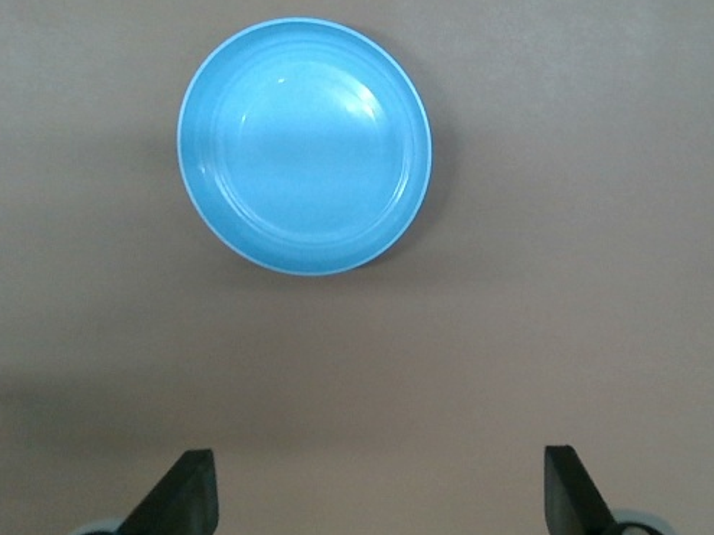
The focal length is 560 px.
To center the gripper on the blue plate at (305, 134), go left or right? Left.
What's the approach-axis offset to the blue plate from the fingertips? 298 mm.
Please tell me how far I should go up or down in the gripper frame to center on the blue plate. 119 mm up.
